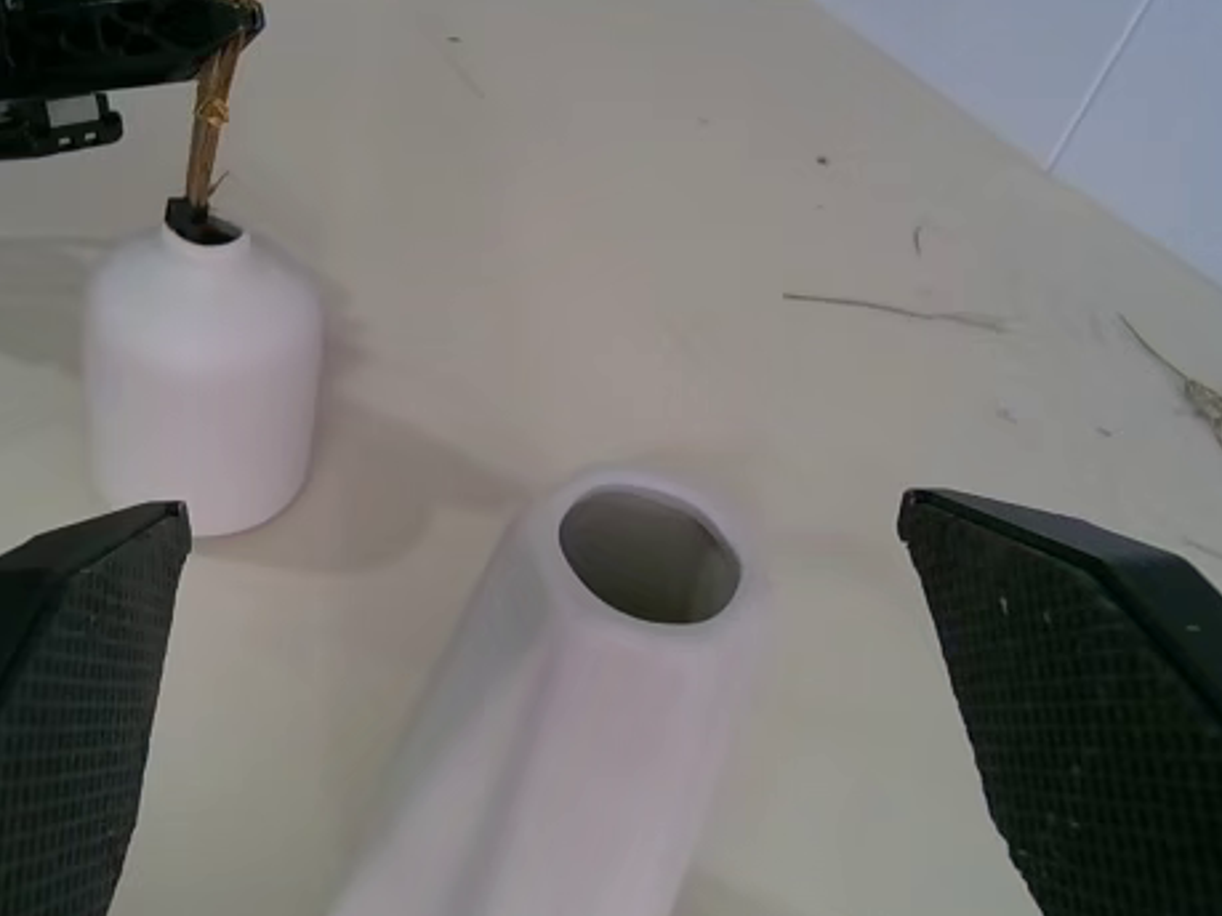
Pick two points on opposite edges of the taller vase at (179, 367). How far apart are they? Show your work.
True size ≈ 6.7 cm
Endpoints: (85, 361), (318, 377)
Apparent size = sqrt((318 - 85)^2 + (377 - 361)^2) = 234 px
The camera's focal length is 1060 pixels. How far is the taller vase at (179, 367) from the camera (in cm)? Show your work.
Distance = focal length * true size / apparent size = 1060 * 6.7 / 234 = 30.4 cm
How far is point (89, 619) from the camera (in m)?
0.078
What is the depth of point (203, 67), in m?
0.274
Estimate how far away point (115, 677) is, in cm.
8.3
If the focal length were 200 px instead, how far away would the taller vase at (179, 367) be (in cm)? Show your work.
Distance = focal length * true size / apparent size = 200 * 6.7 / 234 = 5.7 cm
